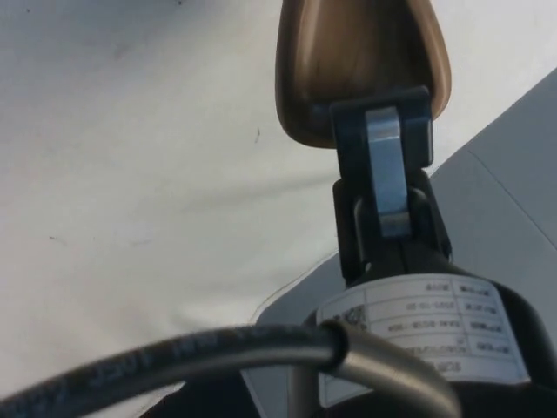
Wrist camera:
Say the depth of the surface at column 454, row 226. A rough figure will do. Answer: 71 cm
Could you estimate how far the surface at column 501, row 65 is from the camera? A rough figure will do. Answer: 48 cm
Identify the one closer to the camera: the surface at column 528, row 286 or the surface at column 140, row 183. Answer: the surface at column 140, row 183
Is it the case that the surface at column 521, row 117 is closer to the camera than the surface at column 4, row 241? Answer: nope
